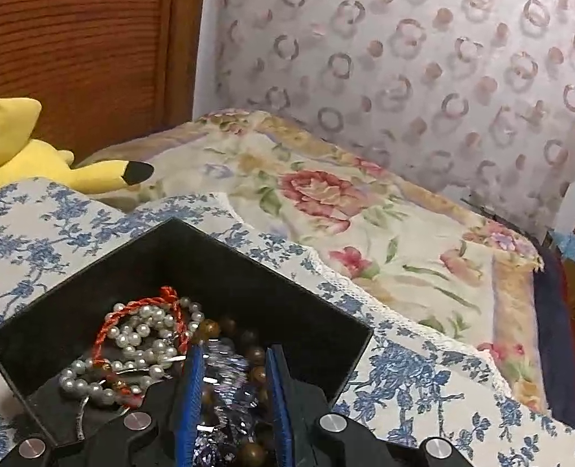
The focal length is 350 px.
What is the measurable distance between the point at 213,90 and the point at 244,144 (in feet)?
3.99

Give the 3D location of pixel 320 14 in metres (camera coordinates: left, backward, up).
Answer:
(-0.222, -1.631, 1.201)

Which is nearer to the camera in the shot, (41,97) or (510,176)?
(41,97)

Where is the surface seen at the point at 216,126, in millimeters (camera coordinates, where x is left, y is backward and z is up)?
(240, -1170, 383)

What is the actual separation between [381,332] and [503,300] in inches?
17.78

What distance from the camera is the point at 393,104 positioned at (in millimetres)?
1738

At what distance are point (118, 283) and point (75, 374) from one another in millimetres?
56

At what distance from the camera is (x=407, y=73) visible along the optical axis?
63.99 inches

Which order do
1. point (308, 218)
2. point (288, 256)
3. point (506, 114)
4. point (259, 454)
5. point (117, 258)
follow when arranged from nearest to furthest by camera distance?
point (259, 454) < point (117, 258) < point (288, 256) < point (308, 218) < point (506, 114)

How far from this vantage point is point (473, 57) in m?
1.44

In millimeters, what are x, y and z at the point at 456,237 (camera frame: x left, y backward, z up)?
(-517, -975, -1)

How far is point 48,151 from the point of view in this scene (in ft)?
1.68

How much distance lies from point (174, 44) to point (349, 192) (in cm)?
80.2

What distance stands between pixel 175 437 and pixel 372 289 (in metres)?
0.67

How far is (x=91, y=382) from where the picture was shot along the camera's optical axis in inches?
5.73

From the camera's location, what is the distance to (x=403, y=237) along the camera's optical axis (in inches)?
35.91

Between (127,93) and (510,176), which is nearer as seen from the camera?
(127,93)

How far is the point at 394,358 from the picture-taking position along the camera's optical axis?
213mm

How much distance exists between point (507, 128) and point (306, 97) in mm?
1139

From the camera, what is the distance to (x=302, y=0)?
162.2 centimetres

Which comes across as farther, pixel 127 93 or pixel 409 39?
pixel 409 39

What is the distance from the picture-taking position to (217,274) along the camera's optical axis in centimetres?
18.8

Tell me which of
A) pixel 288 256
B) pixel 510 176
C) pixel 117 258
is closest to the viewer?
pixel 117 258
